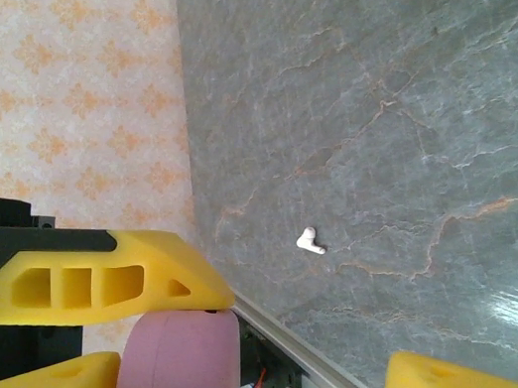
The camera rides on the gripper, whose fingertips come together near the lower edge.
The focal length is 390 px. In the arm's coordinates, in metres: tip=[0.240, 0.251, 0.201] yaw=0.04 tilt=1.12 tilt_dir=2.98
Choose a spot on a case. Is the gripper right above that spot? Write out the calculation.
Case: at (177, 387)
Where the gripper would land: (255, 369)
Error right in the image ≈ 0.001 m
Error up in the image ≈ 0.003 m
Image right, in the arm's axes = (cos(yaw), sin(yaw)) = (cos(0.04), sin(0.04)) = (0.999, 0.040)
Image up, in the arm's axes = (-sin(yaw), cos(yaw)) = (-0.040, 0.999)
Move = error right · image right + error up · image up = 0.001 · (0.999, 0.040) + 0.003 · (-0.040, 0.999) = (0.001, 0.003) m
Target = tip + move = (0.240, 0.251) + (0.001, 0.003) = (0.241, 0.254) m
Length of the move = √(0.001² + 0.003²) = 0.003 m
Lined up (within 0.02 m)? 0.003 < 0.02, so yes
